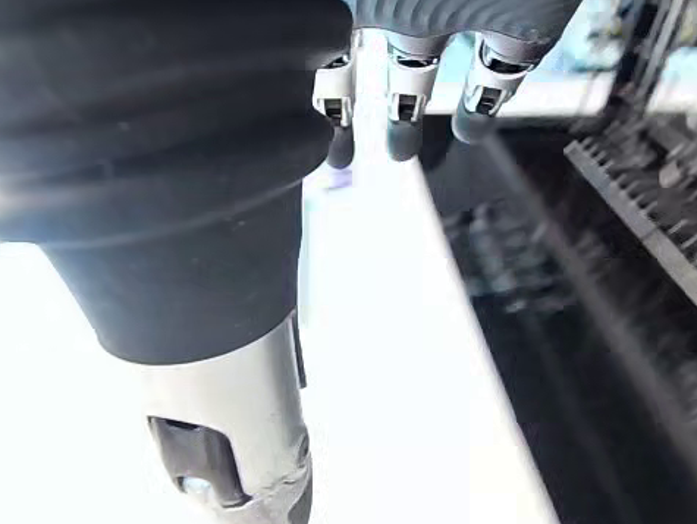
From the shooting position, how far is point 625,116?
592 mm

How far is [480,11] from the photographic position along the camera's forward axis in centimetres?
8.1

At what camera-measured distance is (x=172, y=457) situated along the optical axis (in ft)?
0.24

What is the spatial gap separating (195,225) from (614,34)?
2.253ft

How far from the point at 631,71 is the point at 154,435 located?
2.280ft

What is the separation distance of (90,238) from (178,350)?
0.79 inches

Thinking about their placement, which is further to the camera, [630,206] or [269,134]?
[630,206]

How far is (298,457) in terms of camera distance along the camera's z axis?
8.3 centimetres

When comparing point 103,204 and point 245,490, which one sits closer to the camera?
point 103,204

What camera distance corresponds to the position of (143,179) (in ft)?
0.15

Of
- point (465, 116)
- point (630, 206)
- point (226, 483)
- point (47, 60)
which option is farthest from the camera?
point (630, 206)

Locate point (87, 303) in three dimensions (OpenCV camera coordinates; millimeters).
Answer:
(-32, 5, 56)

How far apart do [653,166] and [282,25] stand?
61.9 cm

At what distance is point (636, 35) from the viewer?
54.2 centimetres

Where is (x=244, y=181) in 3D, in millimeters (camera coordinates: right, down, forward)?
(-12, -9, 50)

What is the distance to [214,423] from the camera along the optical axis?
7.0 centimetres

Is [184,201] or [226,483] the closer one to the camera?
[184,201]

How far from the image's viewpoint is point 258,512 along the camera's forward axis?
80 millimetres

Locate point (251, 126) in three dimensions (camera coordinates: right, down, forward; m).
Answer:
(-0.011, -0.015, 0.050)

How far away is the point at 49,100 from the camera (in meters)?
0.04

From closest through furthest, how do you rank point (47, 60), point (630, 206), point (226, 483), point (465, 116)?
point (47, 60)
point (226, 483)
point (465, 116)
point (630, 206)

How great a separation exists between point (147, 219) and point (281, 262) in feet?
0.06
